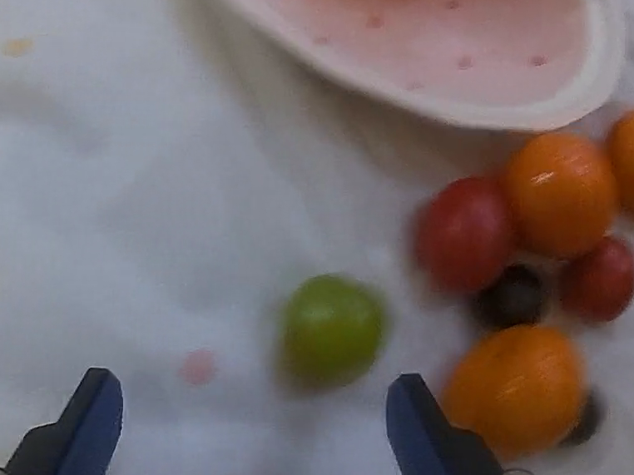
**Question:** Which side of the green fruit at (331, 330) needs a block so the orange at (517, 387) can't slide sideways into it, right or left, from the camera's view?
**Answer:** right

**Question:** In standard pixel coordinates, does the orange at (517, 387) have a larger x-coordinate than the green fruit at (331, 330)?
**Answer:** yes

